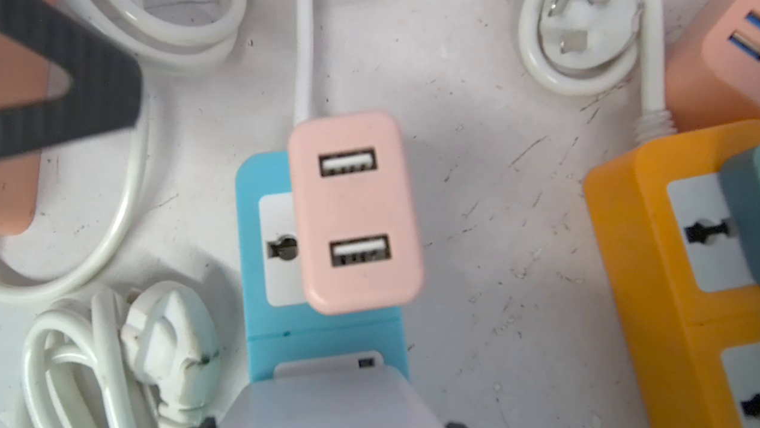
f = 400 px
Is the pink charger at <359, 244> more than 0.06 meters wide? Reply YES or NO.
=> NO
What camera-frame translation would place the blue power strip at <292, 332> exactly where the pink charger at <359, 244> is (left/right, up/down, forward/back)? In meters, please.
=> right 0.018 meters, then up 0.028 meters, then back 0.036 meters
